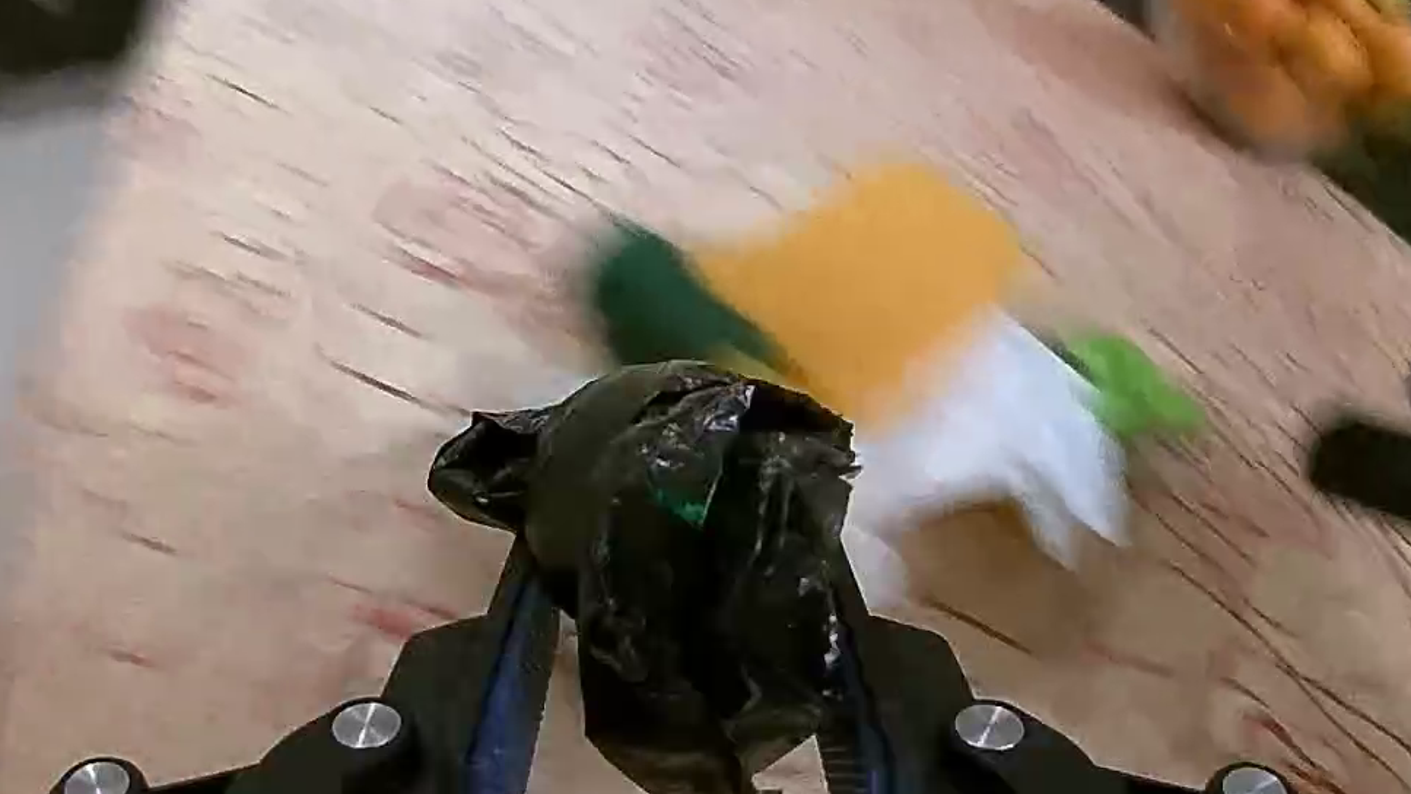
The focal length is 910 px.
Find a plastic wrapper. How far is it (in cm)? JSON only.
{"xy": [671, 499], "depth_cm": 10.0}
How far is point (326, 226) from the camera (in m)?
0.296
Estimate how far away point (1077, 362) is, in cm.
24.8
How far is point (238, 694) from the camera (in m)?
0.169
